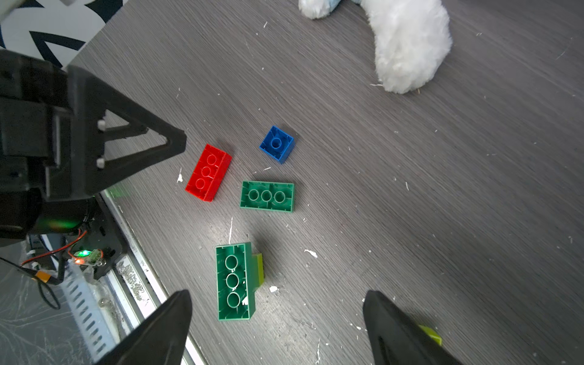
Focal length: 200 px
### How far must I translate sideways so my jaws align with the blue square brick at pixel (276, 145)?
I need to move sideways to line up with the blue square brick at pixel (276, 145), and the move is 0.3 inches left.

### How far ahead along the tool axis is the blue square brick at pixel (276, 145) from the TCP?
Along the tool axis, the blue square brick at pixel (276, 145) sits beyond the tool tip by 7.4 inches.

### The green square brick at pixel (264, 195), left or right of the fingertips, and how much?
Measured left/right from the fingertips, the green square brick at pixel (264, 195) sits 0.9 inches left.

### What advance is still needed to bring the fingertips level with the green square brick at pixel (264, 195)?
Counting only the direction the gripper points, the green square brick at pixel (264, 195) is ahead of the jaw tips by 5.9 inches.

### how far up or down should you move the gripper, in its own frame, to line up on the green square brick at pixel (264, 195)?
The gripper's vertical error to the green square brick at pixel (264, 195), expressed in its own frame, is 1.3 inches down.

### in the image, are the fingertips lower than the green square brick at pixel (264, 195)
Yes.

